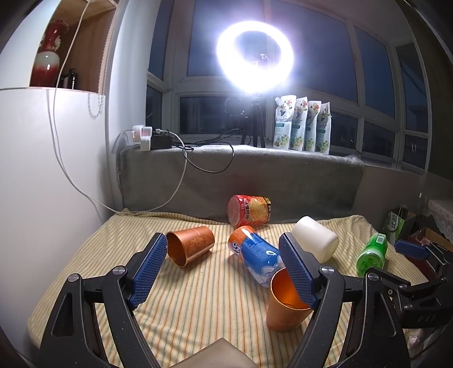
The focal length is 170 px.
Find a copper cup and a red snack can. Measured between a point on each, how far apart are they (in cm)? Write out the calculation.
Copper cup: at (187, 244), depth ≈ 29.5 cm
Red snack can: at (244, 210), depth ≈ 42.1 cm
Difference in the image plane ≈ 12.4 cm
Depth difference = 42.1 − 29.5 = 12.6 cm
Total distance = √(difference in the image plane² + depth difference²) = √(12.4² + 12.6²) = 17.7 cm
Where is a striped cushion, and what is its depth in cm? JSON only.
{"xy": [202, 303], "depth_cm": 23.0}
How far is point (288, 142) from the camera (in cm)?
63.0
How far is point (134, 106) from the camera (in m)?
0.615
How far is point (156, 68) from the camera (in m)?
0.898
